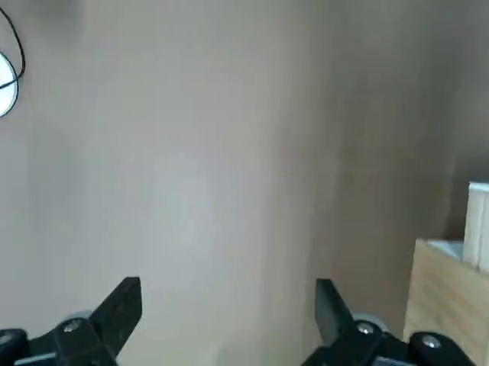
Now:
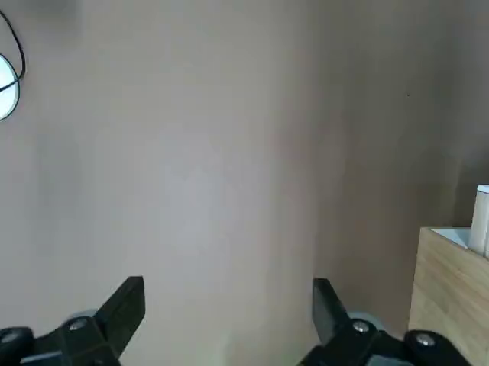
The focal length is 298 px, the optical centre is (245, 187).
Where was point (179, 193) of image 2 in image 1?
[174, 197]
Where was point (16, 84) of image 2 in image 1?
[15, 83]
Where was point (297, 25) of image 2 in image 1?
[297, 34]
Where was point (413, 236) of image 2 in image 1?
[408, 248]
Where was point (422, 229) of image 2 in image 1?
[417, 241]
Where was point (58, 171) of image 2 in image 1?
[53, 171]
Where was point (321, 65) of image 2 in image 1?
[319, 74]
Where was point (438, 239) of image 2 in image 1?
[433, 252]
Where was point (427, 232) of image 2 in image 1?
[422, 244]
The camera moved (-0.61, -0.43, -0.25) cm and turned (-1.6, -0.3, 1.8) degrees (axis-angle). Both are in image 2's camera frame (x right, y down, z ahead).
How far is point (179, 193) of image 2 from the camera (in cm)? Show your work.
Same point in image 1: (174, 197)
Lens distortion: small
Corrected for the turn = (174, 197) rotated by (1.6, 0.3, -1.8) degrees = (176, 191)
Shift in x = 176 - 179 = -3 px, too small to triangulate
Depth ~ 59.9 cm
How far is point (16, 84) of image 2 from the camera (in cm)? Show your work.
Same point in image 1: (15, 83)
Lens distortion: small
Corrected for the turn = (15, 83) rotated by (1.6, 0.3, -1.8) degrees = (12, 81)
Shift in x = 12 - 16 = -4 px, too small to triangulate
Depth ~ 56.4 cm
